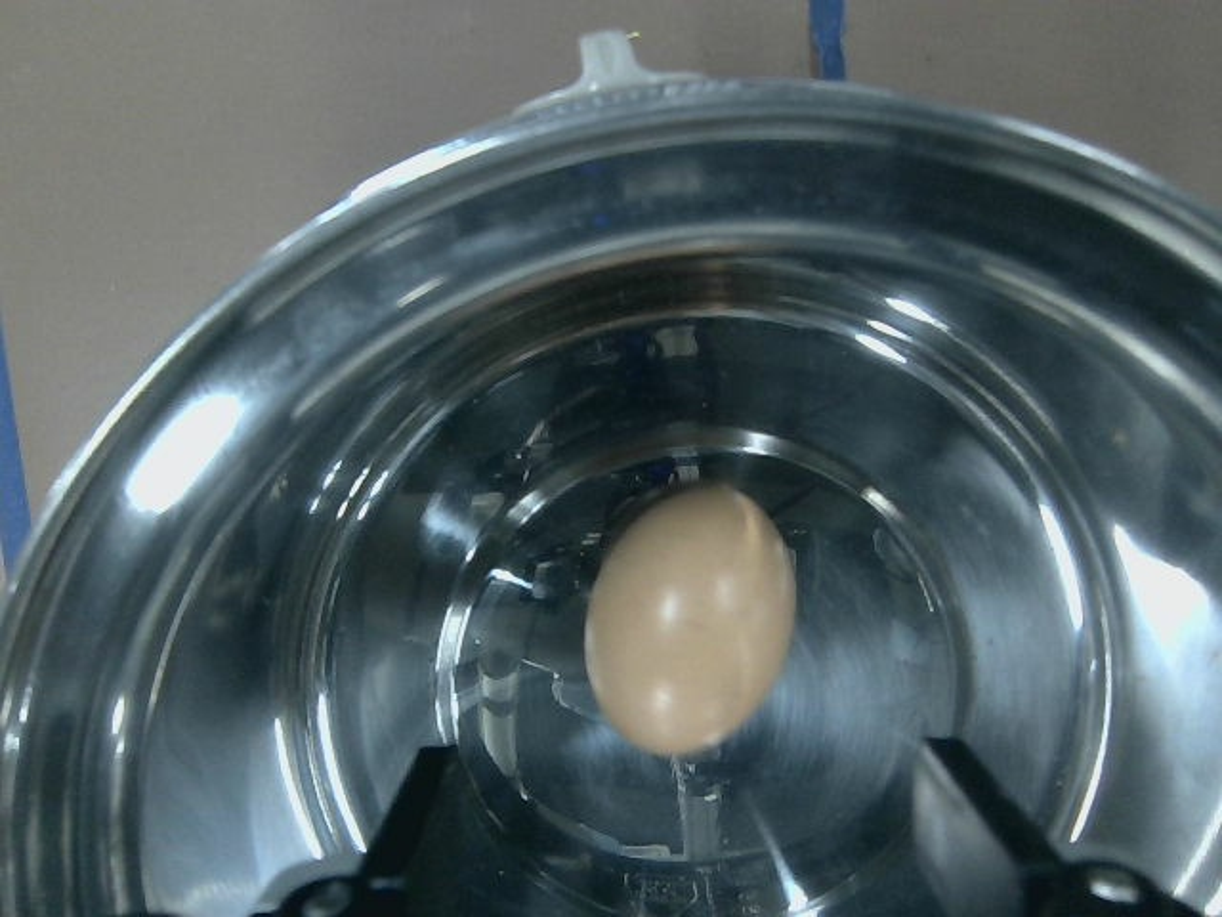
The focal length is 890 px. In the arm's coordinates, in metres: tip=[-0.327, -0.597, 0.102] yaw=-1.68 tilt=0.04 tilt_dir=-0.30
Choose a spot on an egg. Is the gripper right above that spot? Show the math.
Egg: pixel (694, 597)
Where the gripper would land: (673, 712)
Gap right in the image: about 0.004 m
Gap up in the image: about 0.025 m
Image right, in the arm's axes = (cos(yaw), sin(yaw)) = (cos(-1.68), sin(-1.68)) = (-0.109, -0.994)
Image up, in the arm's axes = (-sin(yaw), cos(yaw)) = (0.994, -0.109)
Move = gap right * image right + gap up * image up = 0.004 * (-0.109, -0.994) + 0.025 * (0.994, -0.109) = (0.024, -0.007) m
New position = tip + move = (-0.327, -0.597) + (0.024, -0.007) = (-0.303, -0.604) m
Distance to move = sqrt(0.024^2 + (-0.007)^2) = 0.025 m
Lined up (within 0.02 m)? 0.025 >= 0.02, so no
